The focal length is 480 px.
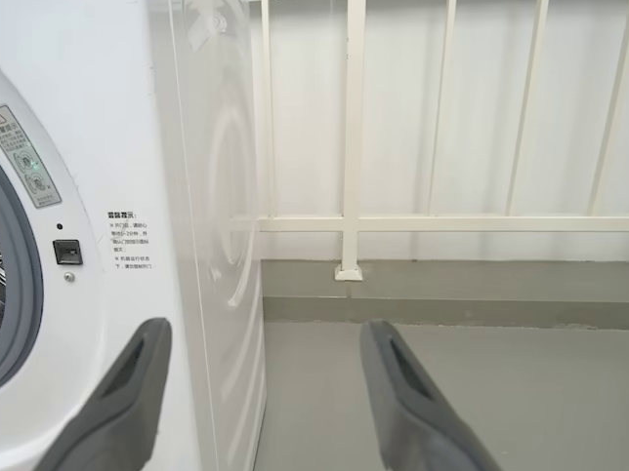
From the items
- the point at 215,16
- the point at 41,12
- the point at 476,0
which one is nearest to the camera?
the point at 41,12

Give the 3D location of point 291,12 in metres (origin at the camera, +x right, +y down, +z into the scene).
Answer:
(-0.054, -0.483, 1.051)

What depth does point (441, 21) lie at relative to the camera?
1.072 m

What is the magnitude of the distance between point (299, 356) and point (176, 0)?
2.440 ft

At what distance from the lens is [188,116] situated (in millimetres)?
370

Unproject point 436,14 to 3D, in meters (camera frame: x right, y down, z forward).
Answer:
(0.251, -0.468, 1.066)

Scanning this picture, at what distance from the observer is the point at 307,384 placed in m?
0.874

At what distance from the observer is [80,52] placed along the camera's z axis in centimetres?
29.5

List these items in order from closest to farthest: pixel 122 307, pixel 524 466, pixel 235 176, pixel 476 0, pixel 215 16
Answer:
1. pixel 122 307
2. pixel 215 16
3. pixel 235 176
4. pixel 524 466
5. pixel 476 0

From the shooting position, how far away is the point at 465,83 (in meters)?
1.119

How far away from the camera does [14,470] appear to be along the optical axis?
1.355ft

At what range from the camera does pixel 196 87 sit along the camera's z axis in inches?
15.37

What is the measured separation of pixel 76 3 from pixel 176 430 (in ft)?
1.089

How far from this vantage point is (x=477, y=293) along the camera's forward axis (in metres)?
1.127

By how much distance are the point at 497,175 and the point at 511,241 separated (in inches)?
7.55

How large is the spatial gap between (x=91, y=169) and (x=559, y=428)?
2.607 feet

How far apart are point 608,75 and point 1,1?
1197 millimetres

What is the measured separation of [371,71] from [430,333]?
0.591 m

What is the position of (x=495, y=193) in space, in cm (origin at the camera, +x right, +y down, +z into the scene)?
(42.1, -9.9, 120.6)

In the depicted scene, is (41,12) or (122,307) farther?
(122,307)

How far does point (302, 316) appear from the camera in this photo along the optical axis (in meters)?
1.089

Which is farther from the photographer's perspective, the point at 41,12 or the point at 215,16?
the point at 215,16
